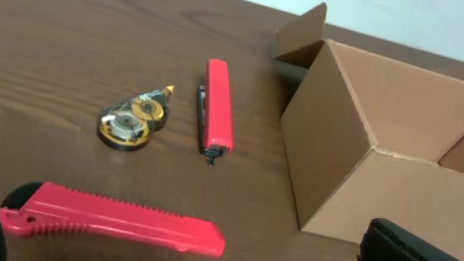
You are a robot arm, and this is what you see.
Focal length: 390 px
Say how far the tool tip is from the box located at (422, 174). Use inches. Answer in JSON.
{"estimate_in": 8.6}
